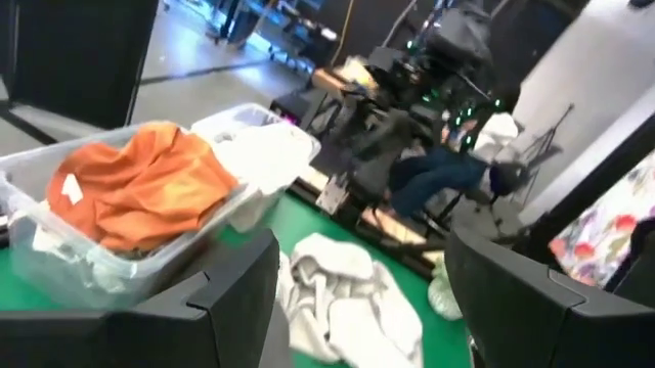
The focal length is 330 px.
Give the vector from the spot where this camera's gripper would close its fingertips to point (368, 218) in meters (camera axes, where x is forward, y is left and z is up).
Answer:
(0.746, -0.088, -0.061)

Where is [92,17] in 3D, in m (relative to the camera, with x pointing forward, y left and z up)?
(1.469, 1.069, 0.761)

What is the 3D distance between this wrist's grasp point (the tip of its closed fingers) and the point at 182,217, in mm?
321

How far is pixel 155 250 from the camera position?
0.374 metres

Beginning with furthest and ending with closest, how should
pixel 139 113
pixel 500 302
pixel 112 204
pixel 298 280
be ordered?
pixel 139 113 → pixel 298 280 → pixel 112 204 → pixel 500 302

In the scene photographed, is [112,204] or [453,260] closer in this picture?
[453,260]

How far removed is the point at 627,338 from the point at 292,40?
4.187 m

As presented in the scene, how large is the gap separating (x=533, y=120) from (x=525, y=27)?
1.054 m

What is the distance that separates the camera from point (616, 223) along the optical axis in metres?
2.538

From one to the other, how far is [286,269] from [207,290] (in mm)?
518

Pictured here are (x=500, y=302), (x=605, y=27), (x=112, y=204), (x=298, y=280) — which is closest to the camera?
(x=500, y=302)

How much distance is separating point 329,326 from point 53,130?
184.4cm

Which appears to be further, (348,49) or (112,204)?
(348,49)

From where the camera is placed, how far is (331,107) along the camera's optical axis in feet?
8.981

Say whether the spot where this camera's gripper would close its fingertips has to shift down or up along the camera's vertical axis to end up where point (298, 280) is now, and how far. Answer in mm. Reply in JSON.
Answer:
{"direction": "down", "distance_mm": 142}

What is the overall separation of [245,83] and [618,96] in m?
3.972

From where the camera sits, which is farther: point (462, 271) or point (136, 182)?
point (136, 182)

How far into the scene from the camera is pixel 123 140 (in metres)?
0.461

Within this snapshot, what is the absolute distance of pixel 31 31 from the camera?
57.44 inches

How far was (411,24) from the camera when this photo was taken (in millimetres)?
3448

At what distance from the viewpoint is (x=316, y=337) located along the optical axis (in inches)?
19.67

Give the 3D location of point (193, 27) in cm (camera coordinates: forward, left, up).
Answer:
(379.5, 158.1, 185.3)

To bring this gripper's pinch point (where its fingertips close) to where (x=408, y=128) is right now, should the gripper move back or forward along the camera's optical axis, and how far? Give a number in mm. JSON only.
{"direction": "forward", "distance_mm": 340}

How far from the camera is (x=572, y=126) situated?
12.251ft

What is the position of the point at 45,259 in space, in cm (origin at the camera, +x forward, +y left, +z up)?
(35.5, 30.9, -7.8)

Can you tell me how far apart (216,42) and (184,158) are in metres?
3.932

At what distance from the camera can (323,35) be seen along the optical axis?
3.701 meters
